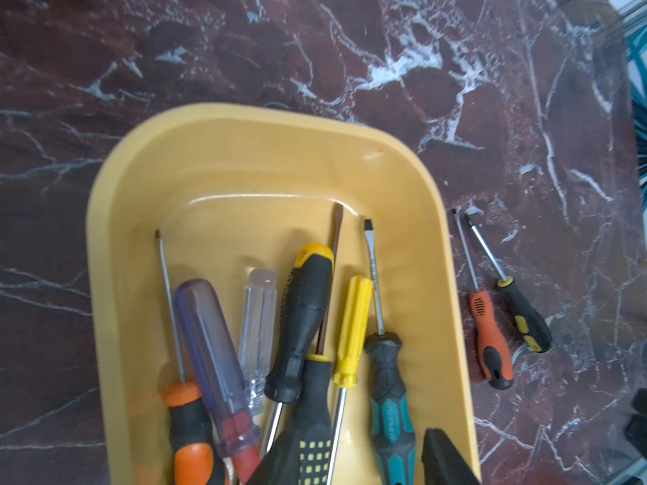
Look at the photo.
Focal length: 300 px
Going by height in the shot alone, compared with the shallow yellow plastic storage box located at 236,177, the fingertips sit lower.
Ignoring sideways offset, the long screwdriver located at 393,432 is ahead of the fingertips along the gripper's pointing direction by 3 inches.
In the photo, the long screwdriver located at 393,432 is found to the right of the gripper.
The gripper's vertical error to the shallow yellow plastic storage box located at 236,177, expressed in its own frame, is 2 inches up.
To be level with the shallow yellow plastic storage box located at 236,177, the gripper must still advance 4 inches.
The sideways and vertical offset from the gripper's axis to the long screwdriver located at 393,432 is 1 inch right and 3 inches down.
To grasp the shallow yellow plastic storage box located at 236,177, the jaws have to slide left.
